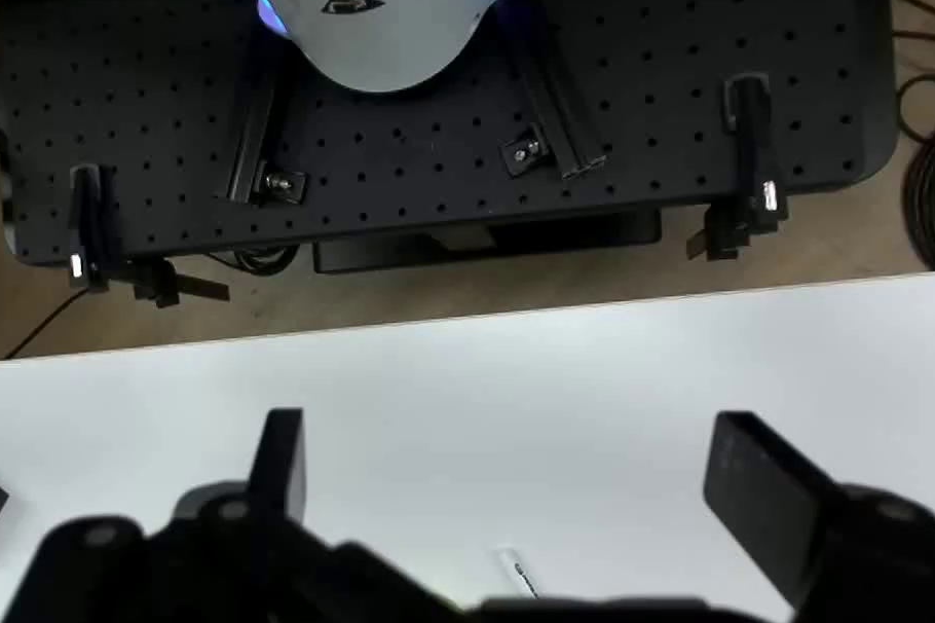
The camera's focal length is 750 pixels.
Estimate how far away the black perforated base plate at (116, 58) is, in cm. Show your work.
True size: about 68.0 cm
Opposite edges: (2, 125), (892, 61)
Size in pixels = sqrt((892 - 2)^2 + (125 - 61)^2) = 892 px
Distance from the camera = focal length * true size / size in pixels = 750 * 68.0 / 892 = 57.2 cm
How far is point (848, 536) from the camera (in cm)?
10.6
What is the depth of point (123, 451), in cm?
70.2
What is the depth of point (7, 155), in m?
0.65
